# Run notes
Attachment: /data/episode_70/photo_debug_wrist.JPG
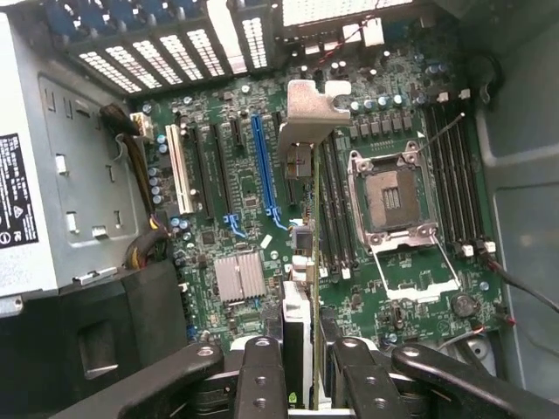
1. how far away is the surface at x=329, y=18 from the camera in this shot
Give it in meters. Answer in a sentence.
Seen from the camera, the surface at x=329, y=18 lies at a depth of 0.298 m.
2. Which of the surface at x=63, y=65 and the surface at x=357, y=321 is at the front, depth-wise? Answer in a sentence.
Weighing the surface at x=63, y=65 against the surface at x=357, y=321 for camera distance, the nearer is the surface at x=63, y=65.
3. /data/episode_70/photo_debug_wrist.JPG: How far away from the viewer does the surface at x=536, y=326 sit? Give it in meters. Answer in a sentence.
Relative to the camera, the surface at x=536, y=326 sits at a depth of 0.292 m.
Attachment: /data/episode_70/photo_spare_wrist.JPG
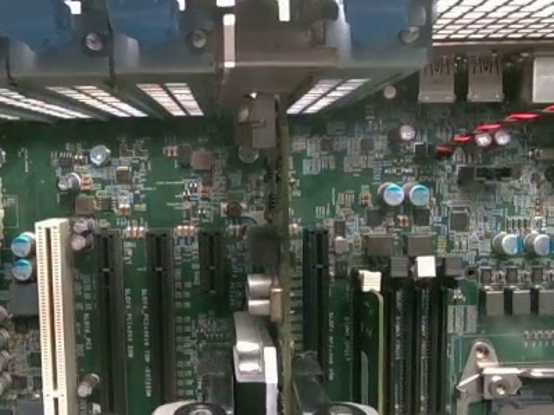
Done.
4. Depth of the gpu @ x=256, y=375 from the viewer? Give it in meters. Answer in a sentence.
The camera sees the gpu @ x=256, y=375 at a depth of 0.144 m.
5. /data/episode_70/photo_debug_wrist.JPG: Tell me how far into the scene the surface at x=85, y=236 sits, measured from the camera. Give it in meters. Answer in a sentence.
The surface at x=85, y=236 has a depth from the camera of 0.235 m.
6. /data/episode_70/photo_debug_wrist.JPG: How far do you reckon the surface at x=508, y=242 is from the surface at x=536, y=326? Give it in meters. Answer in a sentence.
The direct distance between the surface at x=508, y=242 and the surface at x=536, y=326 works out to 0.075 m.
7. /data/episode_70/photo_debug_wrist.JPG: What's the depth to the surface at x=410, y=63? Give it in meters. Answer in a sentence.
By my estimate, the surface at x=410, y=63 is 0.330 m from the camera.
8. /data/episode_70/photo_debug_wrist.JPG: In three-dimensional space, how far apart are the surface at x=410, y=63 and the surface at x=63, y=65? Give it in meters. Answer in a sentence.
Between the surface at x=410, y=63 and the surface at x=63, y=65, the distance is 0.297 m.
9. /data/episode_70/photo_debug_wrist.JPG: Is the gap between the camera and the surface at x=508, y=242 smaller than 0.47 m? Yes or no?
yes
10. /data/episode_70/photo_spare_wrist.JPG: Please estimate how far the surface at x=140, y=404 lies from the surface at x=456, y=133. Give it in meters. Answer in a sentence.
The direct distance between the surface at x=140, y=404 and the surface at x=456, y=133 works out to 0.166 m.
